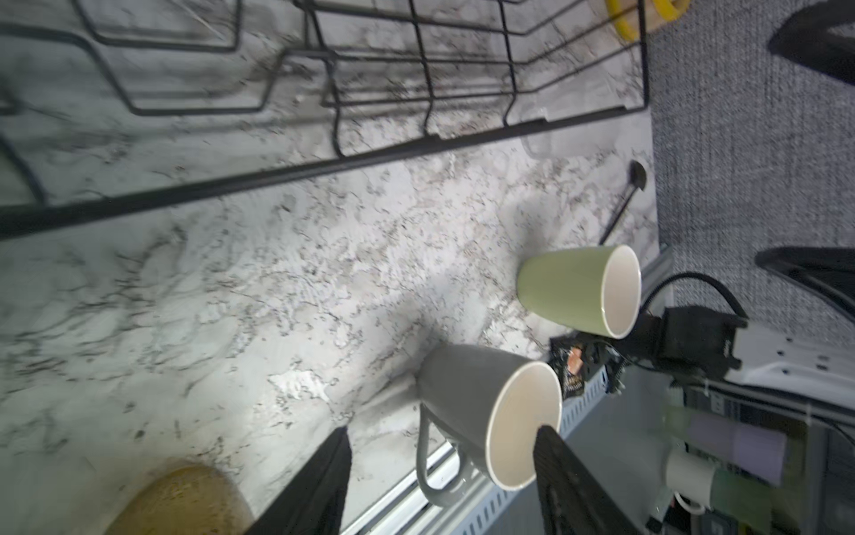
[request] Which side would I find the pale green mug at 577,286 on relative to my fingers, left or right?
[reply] I'd say right.
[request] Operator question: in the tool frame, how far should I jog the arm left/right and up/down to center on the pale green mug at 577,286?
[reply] To center the pale green mug at 577,286 on the tool axis, the gripper moves 12.9 centimeters to the right and 4.7 centimeters down.
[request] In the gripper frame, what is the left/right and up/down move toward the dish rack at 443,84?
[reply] The move is 0.6 centimeters to the right and 10.8 centimeters up.
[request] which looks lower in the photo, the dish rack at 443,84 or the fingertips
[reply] In the photo, the fingertips appear lower than the dish rack at 443,84.
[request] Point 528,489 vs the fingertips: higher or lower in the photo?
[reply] Point 528,489 is lower in the photo.
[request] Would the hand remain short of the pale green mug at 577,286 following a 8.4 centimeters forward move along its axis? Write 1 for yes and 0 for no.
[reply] 1
